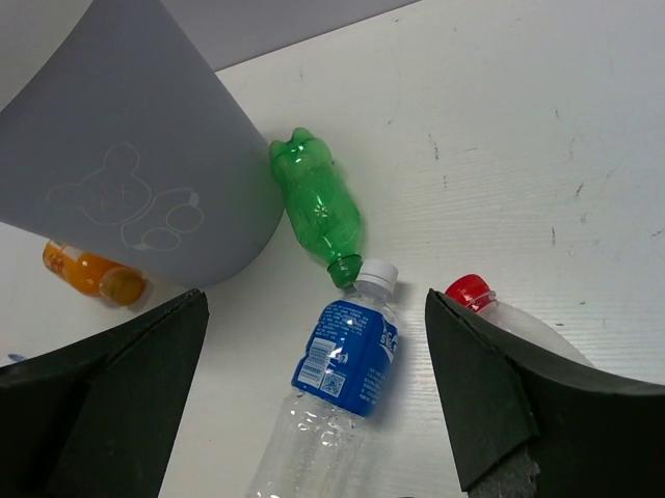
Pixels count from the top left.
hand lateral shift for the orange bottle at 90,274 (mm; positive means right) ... -270
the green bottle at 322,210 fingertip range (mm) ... 226
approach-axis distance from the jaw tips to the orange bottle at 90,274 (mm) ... 189
